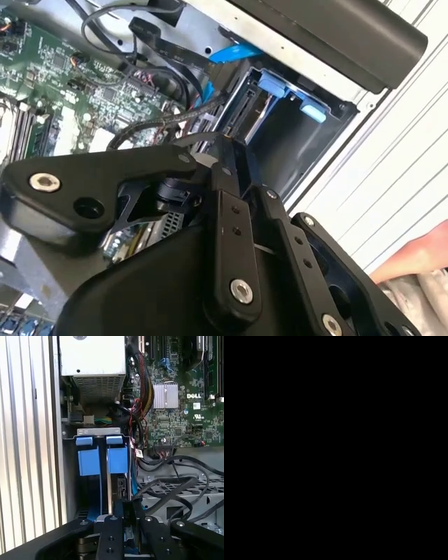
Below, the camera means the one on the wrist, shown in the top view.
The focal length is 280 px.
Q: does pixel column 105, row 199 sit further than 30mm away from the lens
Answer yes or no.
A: Yes.
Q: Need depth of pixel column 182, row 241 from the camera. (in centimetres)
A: Looks like 8.1cm.
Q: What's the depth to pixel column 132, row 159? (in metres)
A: About 0.095m from the camera.
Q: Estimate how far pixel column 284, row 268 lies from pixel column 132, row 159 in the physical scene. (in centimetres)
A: Somewhere around 6.1cm.
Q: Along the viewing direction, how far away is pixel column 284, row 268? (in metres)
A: I'd estimate 0.084m.
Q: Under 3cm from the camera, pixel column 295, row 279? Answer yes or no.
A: No.
